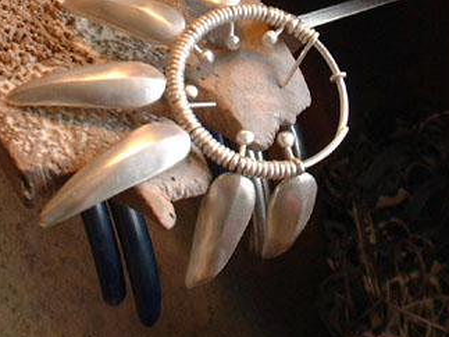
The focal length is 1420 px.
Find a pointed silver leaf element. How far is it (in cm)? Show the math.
Pixel: (95, 87)
Endpoints: (7, 95), (166, 81)
Size in pixels = sqrt((166 - 7)**2 + (95 - 81)**2) = 160 px
Actual size ~ 5.6 cm
Depth = focal length * actual size / size in pixels = 1420 * 5.6 / 160 = 49.7 cm
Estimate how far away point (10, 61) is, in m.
0.518
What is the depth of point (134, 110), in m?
0.508
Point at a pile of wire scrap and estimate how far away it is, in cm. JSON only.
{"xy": [420, 273], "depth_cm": 99.8}
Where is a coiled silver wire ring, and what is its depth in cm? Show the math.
Pixel: (200, 130)
Endpoints: (195, 20), (306, 169)
Size in pixels = sqrt((306 - 195)**2 + (169 - 20)**2) = 186 px
Actual size ~ 6.7 cm
Depth = focal length * actual size / size in pixels = 1420 * 6.7 / 186 = 51.2 cm
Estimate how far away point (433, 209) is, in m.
1.023
